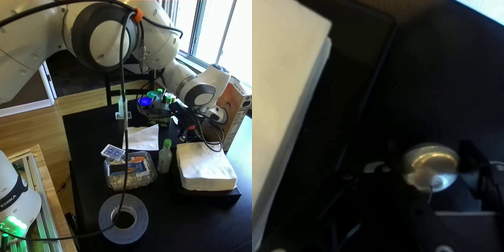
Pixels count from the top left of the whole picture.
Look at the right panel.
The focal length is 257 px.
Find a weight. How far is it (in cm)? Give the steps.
Position in the image: (434, 169)
Opposite edges: (430, 143), (430, 193)
Size in pixels = 193 - 143 = 50 px
Actual size ≈ 3.1 cm
Distance from the camera = focal length × actual size / size in pixels = 257 × 3.1 / 50 = 15.9 cm
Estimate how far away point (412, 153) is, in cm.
15.1
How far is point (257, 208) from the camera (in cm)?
9.5
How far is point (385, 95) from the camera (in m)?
0.189
